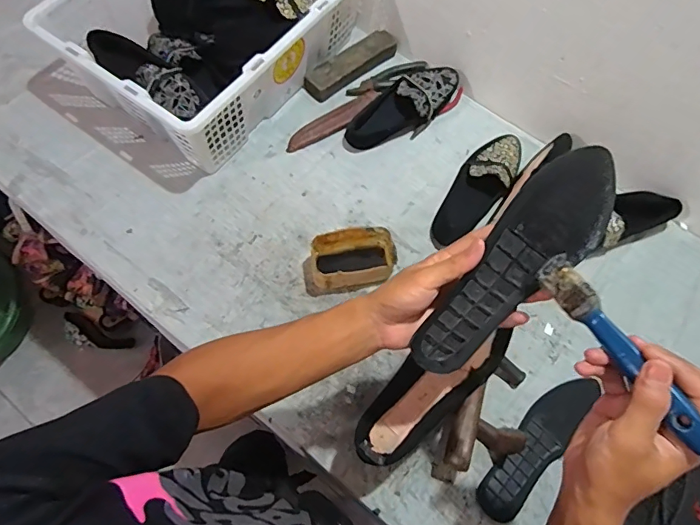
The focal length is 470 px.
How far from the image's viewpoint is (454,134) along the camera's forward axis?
874 mm

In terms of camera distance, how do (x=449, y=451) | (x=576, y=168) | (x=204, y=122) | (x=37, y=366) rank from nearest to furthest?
1. (x=576, y=168)
2. (x=449, y=451)
3. (x=204, y=122)
4. (x=37, y=366)

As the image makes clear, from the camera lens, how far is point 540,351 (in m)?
0.722

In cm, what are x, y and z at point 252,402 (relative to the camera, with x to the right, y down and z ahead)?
(-9.1, 13.1, 43.7)

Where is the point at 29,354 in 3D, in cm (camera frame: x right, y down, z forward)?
(-100.8, 28.9, 147.5)

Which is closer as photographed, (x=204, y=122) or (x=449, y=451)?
(x=449, y=451)

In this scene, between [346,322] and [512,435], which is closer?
[346,322]

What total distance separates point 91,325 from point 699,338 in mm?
1516

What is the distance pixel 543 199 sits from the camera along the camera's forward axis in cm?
38.3

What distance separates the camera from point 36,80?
88.9cm

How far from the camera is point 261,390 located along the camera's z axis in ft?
1.420

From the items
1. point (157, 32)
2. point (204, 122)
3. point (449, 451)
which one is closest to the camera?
point (449, 451)

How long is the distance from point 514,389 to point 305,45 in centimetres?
65.4

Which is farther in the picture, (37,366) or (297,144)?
(37,366)

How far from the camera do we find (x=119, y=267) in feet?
2.406

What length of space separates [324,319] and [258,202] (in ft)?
1.397

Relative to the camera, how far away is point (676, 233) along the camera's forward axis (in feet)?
2.684

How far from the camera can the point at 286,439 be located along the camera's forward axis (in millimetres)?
662

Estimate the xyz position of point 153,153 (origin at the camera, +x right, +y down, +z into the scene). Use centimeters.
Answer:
(-35.0, -19.4, 83.7)

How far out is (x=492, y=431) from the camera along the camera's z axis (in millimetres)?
654

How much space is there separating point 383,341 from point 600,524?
205 mm

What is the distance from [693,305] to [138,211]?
92.4 centimetres

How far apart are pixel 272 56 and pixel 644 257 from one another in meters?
0.698
